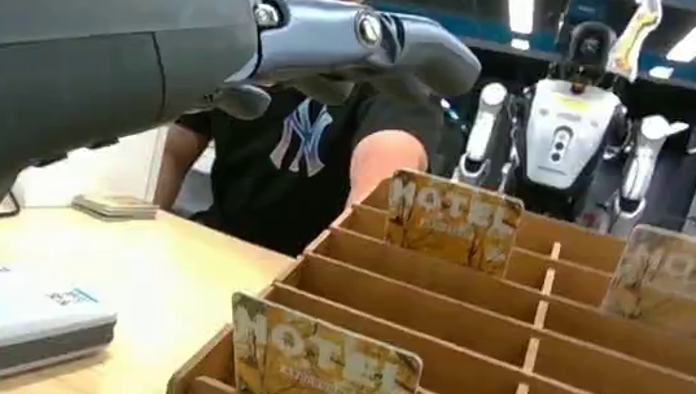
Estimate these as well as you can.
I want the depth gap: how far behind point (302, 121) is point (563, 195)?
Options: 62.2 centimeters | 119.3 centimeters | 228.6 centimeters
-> 119.3 centimeters
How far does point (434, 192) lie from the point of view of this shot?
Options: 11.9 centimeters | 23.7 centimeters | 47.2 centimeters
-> 23.7 centimeters
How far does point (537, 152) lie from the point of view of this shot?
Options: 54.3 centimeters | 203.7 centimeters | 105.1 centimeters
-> 203.7 centimeters
